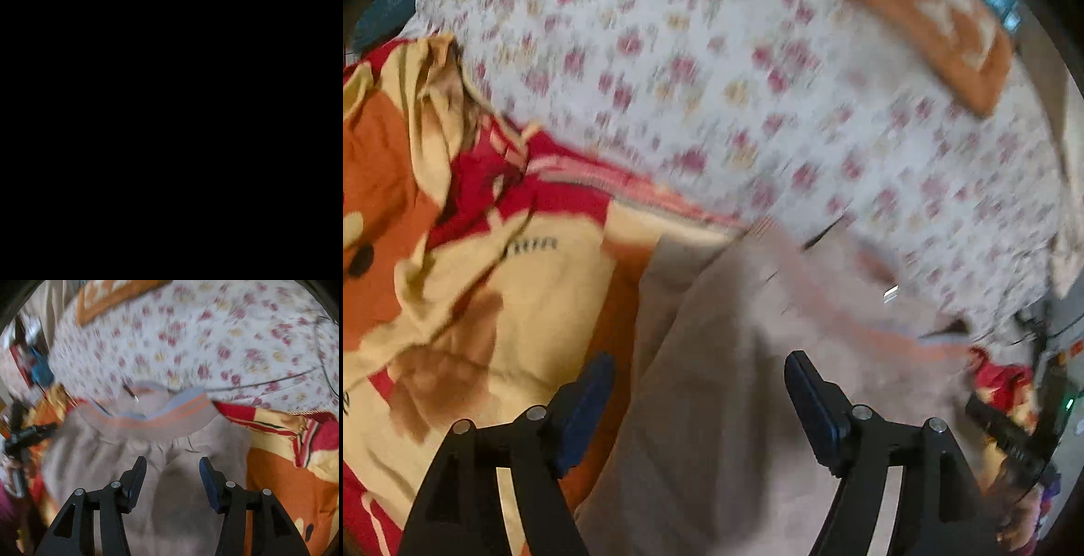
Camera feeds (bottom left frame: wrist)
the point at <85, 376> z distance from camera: 399 mm.
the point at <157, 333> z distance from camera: 259 mm.
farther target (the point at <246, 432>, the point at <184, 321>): The point at <184, 321>.
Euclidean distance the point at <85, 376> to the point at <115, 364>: 182 mm.
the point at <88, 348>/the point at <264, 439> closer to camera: The point at <264, 439>.
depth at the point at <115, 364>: 325 mm.
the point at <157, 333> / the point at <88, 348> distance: 301 mm.
